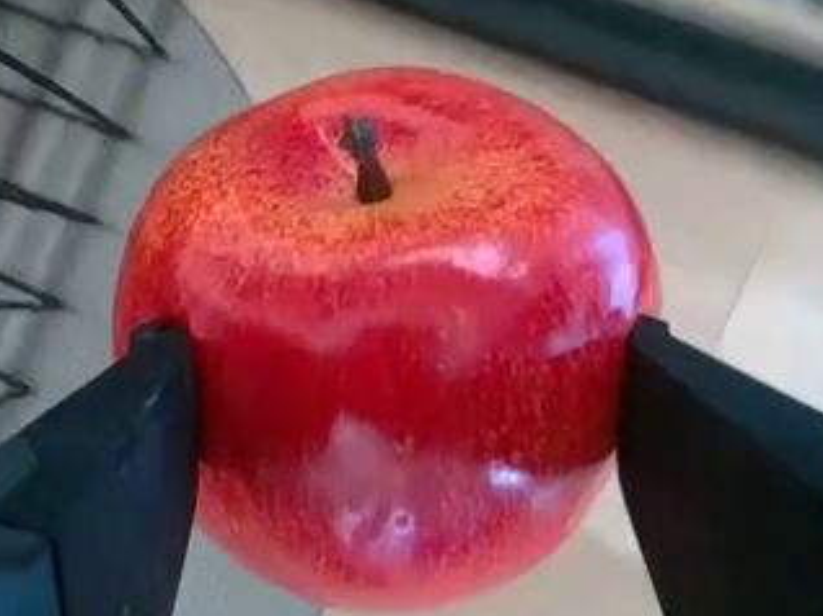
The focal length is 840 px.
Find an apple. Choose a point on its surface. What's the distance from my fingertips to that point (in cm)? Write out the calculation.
Where the fingertips would meet: pixel (390, 376), depth ≈ 10.9 cm
Apple: pixel (389, 242), depth ≈ 9.2 cm
Ahead = object depth − fingertip depth = 9.2 − 10.9 = -1.7 cm
Right of the fingertips ≈ -0.2 cm
Down from the fingertips ≈ -1.8 cm
Distance = √(ahead² + right² + down²) = √((-1.7)² + (-0.2)² + (-1.8)²) = 2.5 cm
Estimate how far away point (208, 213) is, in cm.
10.3
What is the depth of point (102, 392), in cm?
8.4
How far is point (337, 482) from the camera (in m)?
0.09
